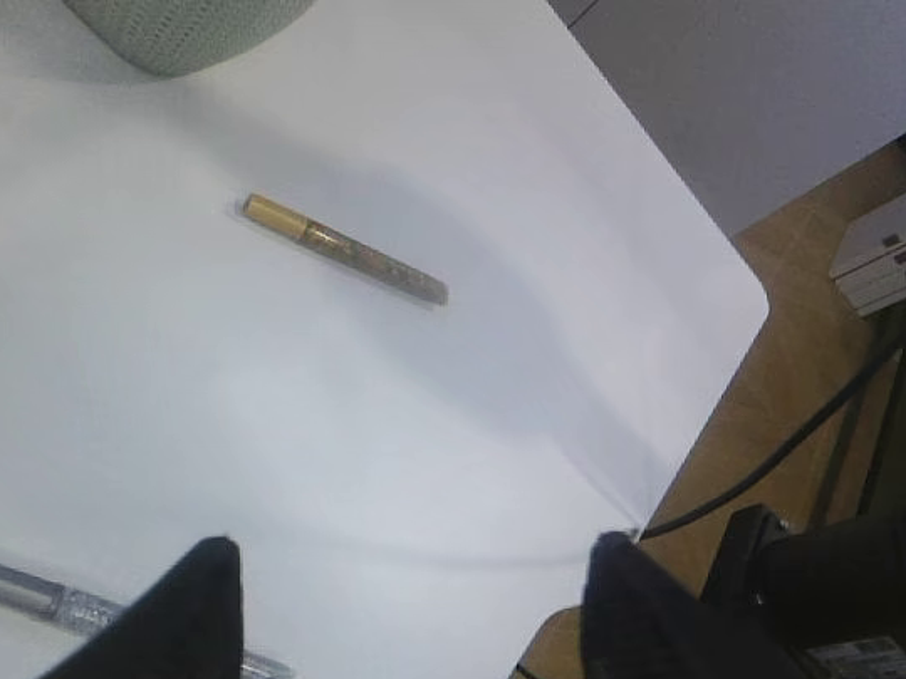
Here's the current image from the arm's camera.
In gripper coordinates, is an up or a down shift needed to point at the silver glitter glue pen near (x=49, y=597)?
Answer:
Down.
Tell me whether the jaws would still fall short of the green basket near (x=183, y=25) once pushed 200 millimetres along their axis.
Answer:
Yes.
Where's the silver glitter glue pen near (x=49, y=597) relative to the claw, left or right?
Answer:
Left.
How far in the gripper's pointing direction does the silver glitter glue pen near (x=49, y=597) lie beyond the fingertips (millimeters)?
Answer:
144 millimetres.
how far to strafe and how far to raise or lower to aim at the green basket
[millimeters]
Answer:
106 millimetres left; 86 millimetres up.
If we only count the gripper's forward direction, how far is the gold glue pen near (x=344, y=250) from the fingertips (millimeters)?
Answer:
334 millimetres.
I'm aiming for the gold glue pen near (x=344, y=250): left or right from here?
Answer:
Left.
